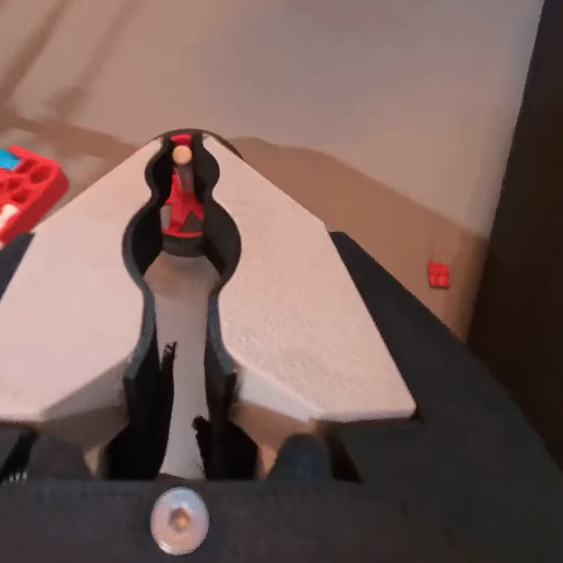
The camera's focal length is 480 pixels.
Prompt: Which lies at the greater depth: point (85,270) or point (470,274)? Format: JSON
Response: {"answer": "point (470,274)"}

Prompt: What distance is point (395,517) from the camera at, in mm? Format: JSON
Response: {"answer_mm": 58}

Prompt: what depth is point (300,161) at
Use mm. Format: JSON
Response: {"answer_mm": 195}

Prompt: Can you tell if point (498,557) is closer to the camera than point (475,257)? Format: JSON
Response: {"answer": true}

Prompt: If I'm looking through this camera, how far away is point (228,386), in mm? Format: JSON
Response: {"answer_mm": 75}

